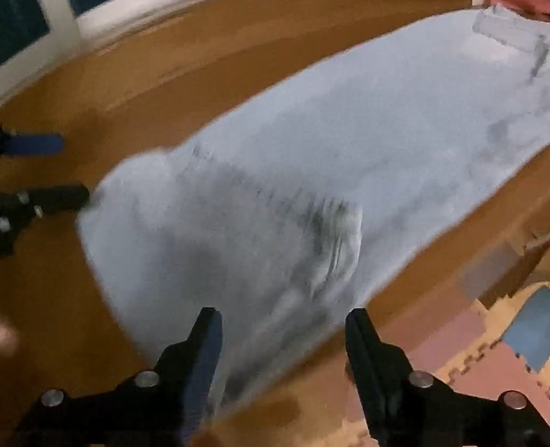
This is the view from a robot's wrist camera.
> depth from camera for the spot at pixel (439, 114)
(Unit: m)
About 0.247 meters.
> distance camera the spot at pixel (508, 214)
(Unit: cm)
Somewhere near 18.1 centimeters.
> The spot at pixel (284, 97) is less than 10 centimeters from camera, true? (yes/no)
No
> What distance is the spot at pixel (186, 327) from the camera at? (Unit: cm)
Roughly 17.0 centimeters from the viewpoint.
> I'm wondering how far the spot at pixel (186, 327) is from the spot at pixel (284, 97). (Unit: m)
I'd say 0.220 meters.
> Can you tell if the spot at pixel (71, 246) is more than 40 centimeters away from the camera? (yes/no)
No
